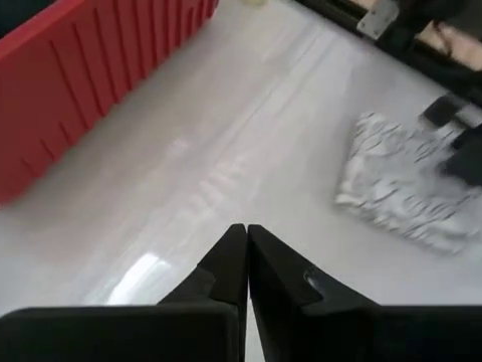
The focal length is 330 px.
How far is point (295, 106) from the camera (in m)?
0.579
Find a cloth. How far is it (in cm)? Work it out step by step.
Position in the image: (397, 192)
Endpoints: (346, 163), (469, 201)
Size in the image = √((469 - 346)² + (201 - 163)²) = 129 px
True size ≈ 21.1 cm
Distance = focal length × true size / size in the image = 330 × 21.1 / 129 = 54.0 cm
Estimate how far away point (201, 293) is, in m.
0.063
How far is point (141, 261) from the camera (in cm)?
43.5
